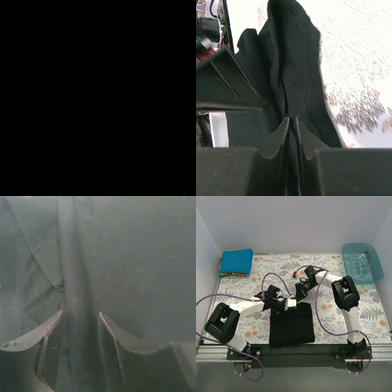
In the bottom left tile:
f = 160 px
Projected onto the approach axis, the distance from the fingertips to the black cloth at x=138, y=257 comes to 5 centimeters.
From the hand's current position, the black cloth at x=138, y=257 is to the right.
